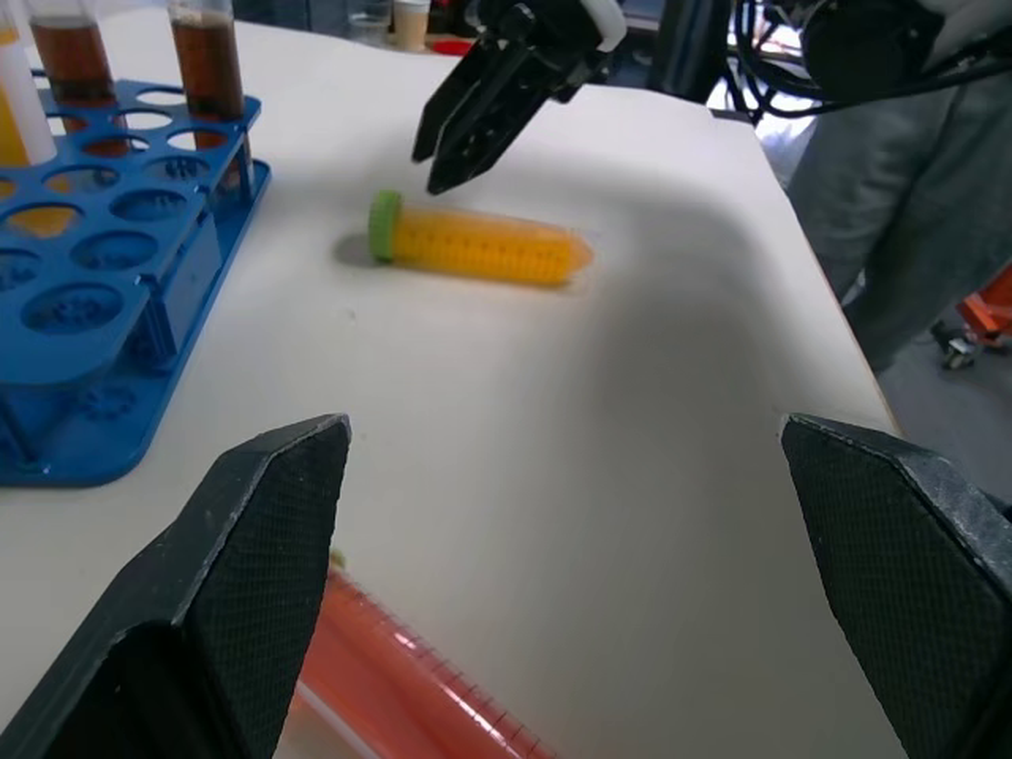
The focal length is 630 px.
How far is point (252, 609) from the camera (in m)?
0.07
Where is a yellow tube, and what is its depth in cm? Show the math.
Pixel: (465, 244)
Opposite edges: (371, 223), (581, 267)
Size in pixels = √((581 - 371)² + (267 - 223)²) = 215 px
Physical size ≈ 11.0 cm
Depth = focal length · physical size / size in pixels = 630 · 11.0 / 215 = 32.2 cm
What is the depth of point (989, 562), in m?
0.06
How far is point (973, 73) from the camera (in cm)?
29.7
